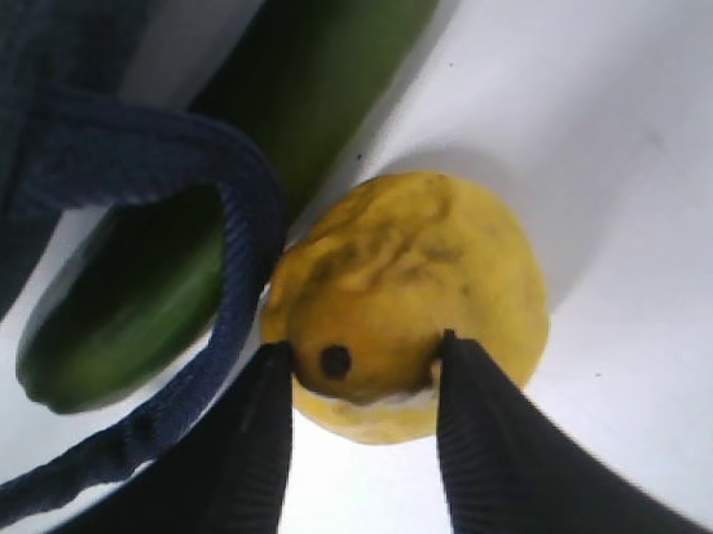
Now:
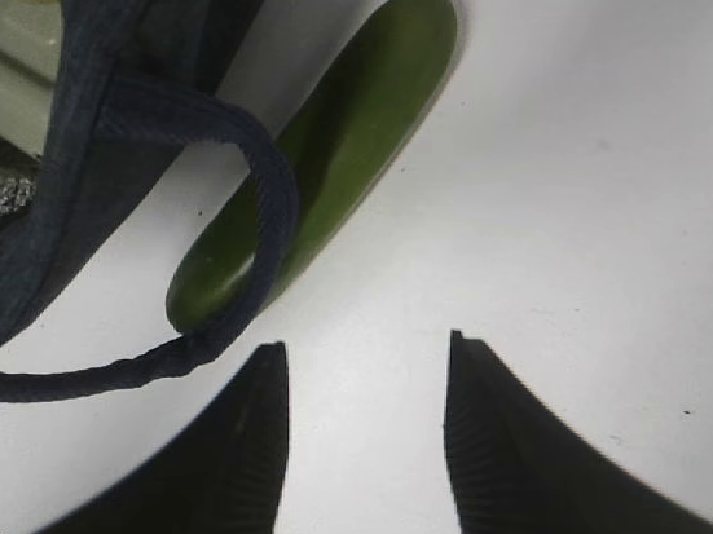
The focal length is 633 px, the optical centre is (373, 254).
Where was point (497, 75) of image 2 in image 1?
[507, 22]
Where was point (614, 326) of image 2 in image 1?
[655, 398]
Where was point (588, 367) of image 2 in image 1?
[613, 456]
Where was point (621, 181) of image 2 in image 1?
[679, 188]
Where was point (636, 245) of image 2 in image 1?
[694, 282]
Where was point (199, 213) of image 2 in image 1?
hidden
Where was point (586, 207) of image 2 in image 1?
[625, 222]
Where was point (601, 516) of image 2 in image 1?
on the gripper
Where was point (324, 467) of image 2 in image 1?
out of view
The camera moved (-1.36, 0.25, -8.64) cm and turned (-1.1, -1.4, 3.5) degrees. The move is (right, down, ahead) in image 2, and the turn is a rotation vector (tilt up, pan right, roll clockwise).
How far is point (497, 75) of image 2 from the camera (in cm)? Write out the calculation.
Same point in image 1: (507, 22)
Lens distortion: small
Without the rotation = (507, 22) rotated by (1.1, 1.4, -3.5) degrees = (509, -1)
Shift in y = -1 − 75 = -76 px
Pixels from centre = -1 − 254 = -255 px
Depth = (focal length × move down − pixels from centre × move ahead) / shift = (633 × 0.25 − (-255) × (-8.64)) / (-76) = (158.25 − 2203.2) / (-76) = -2044.95 / (-76) = 26.9 cm
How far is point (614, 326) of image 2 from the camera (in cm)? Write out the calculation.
Same point in image 1: (655, 398)
Lens distortion: small
Without the rotation = (655, 398) rotated by (1.1, 1.4, -3.5) degrees = (681, 369)
Shift in x = 681 − 614 = 67 px
Pixels from centre = 681 − 373 = 308 px
Depth = (focal length × move right − pixels from centre × move ahead) / shift = (633 × (-1.36) − 308 × (-8.64)) / 67 = (-860.88 − (-2661.12)) / 67 = 1800.24 / 67 = 26.9 cm
